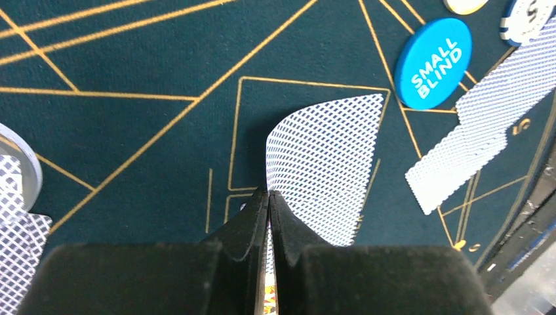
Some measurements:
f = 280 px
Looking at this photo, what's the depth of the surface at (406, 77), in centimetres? Roughly 15.3 centimetres.
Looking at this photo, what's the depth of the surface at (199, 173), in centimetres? Roughly 13.9 centimetres.
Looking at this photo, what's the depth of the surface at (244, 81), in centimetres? Roughly 12.6 centimetres.
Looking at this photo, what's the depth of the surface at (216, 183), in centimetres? Roughly 14.5 centimetres.
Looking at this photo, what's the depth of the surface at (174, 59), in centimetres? Roughly 11.1 centimetres.
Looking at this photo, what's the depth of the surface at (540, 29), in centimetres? Roughly 18.2 centimetres.
